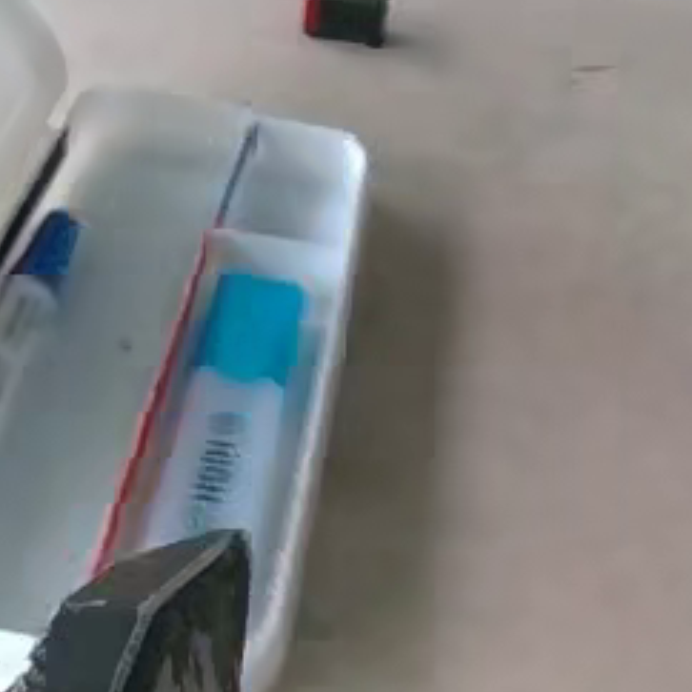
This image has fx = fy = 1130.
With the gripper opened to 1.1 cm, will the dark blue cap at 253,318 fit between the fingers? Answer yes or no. No.
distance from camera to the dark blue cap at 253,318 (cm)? 26.2 cm.
